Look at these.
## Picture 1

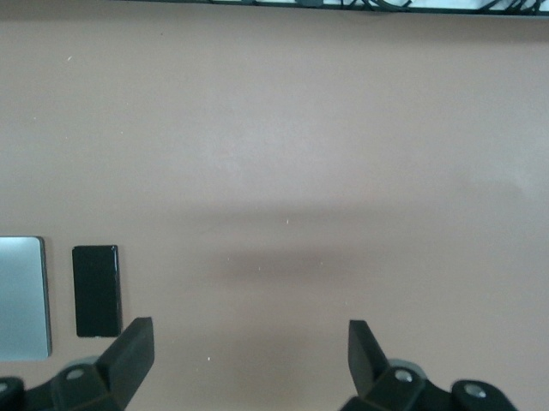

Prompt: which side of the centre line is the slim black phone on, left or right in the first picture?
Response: left

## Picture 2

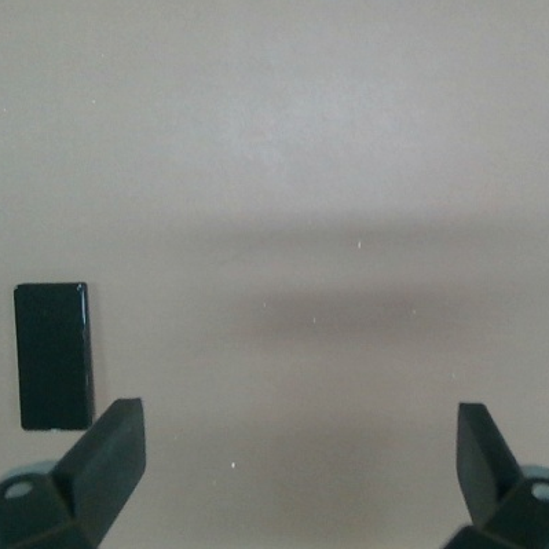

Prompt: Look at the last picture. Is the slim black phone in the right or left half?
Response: left

